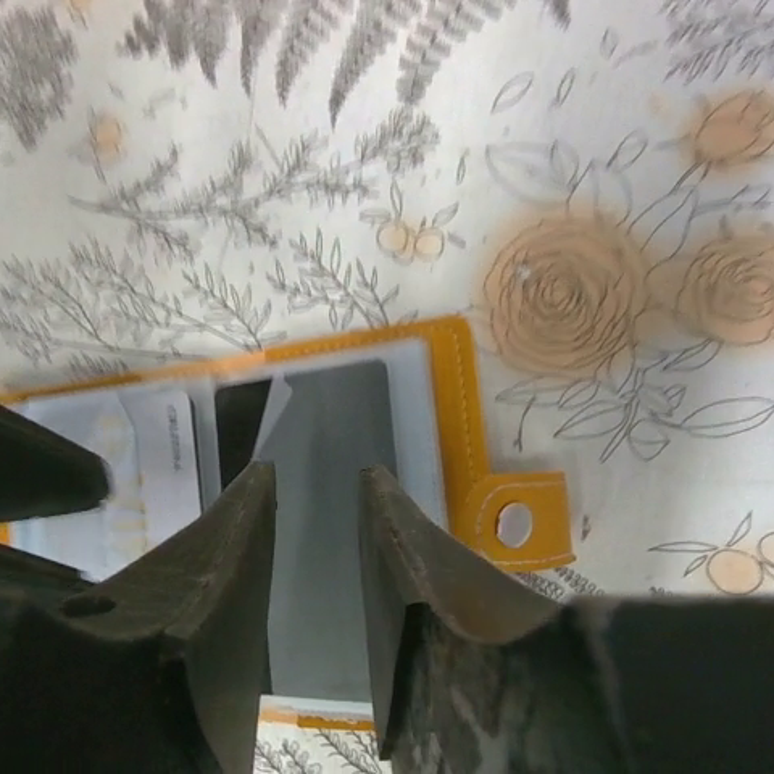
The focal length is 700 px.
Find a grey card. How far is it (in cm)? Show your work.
Pixel: (329, 439)
Edges: (320, 371), (340, 698)
Span in pixels = sqrt((340 - 320)^2 + (698 - 371)^2) = 328 px
Real span: about 8.4 cm
Distance = focal length * real span / span in pixels = 700 * 8.4 / 328 = 17.9 cm
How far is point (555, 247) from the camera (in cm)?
18.0
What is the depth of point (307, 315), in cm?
20.1
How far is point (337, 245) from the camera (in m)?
0.199
